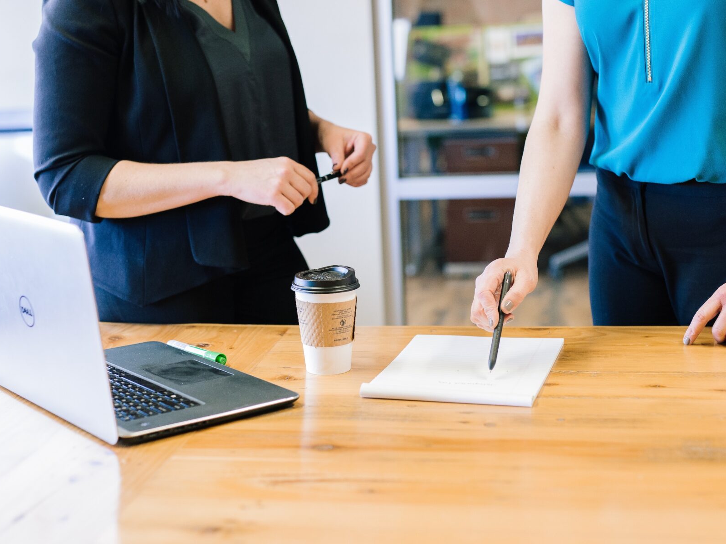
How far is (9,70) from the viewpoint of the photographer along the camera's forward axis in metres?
2.96

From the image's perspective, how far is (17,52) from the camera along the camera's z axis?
9.66ft

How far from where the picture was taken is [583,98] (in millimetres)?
1360

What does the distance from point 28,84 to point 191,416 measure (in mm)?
2475

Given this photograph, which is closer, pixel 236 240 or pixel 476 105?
pixel 236 240

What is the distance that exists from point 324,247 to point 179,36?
157cm

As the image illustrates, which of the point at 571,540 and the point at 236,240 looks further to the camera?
the point at 236,240

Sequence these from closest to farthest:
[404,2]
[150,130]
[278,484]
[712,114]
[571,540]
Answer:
1. [571,540]
2. [278,484]
3. [712,114]
4. [150,130]
5. [404,2]

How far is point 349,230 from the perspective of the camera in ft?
9.56

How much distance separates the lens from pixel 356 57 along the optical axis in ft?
9.21

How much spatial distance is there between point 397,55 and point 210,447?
7.51 feet

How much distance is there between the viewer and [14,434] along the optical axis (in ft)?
3.04

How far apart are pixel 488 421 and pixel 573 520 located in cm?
23

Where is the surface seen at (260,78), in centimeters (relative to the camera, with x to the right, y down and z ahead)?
(-20, -38, 153)

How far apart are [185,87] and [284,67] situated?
28 cm

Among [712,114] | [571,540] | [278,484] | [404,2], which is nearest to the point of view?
[571,540]

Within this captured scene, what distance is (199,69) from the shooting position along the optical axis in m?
1.40

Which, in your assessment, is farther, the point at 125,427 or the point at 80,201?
the point at 80,201

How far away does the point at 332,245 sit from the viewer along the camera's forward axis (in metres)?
2.92

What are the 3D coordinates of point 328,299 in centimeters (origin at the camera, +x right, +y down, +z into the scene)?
(-5, 4, 106)

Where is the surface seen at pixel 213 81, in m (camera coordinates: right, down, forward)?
(-0.27, -0.35, 1.42)

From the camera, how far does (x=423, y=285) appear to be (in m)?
3.19

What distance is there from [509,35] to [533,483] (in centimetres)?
244
